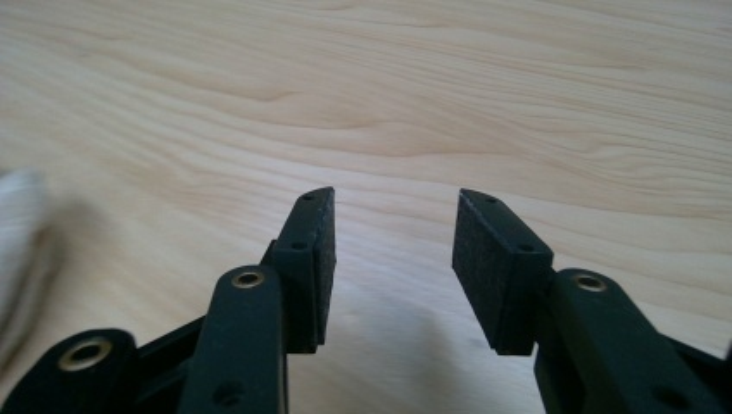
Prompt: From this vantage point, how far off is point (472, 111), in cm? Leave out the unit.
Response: 18.5

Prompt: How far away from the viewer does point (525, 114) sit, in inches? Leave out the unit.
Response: 7.2

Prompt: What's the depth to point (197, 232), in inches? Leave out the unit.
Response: 5.8

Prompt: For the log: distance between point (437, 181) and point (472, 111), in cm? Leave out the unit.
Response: 5.0

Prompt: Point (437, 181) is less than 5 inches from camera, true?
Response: Nope

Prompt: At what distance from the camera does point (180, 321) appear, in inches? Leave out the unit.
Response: 5.0

